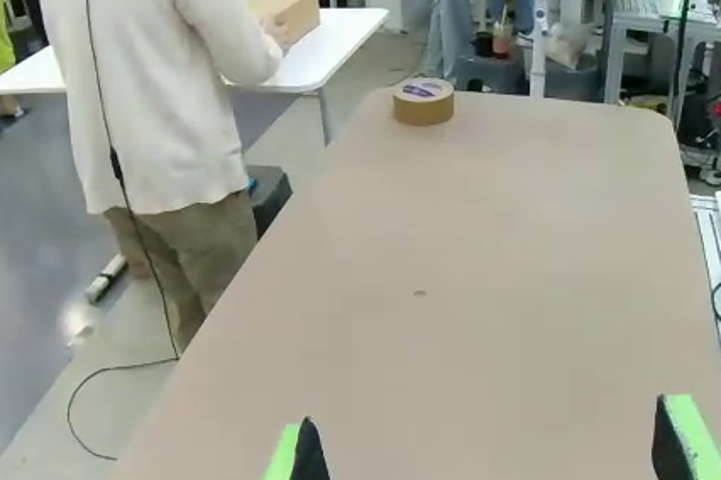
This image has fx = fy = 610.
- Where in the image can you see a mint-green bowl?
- Mint-green bowl not found
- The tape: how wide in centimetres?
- 10.4 cm
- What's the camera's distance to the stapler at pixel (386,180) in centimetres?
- No stapler visible
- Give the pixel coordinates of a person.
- (166,65)
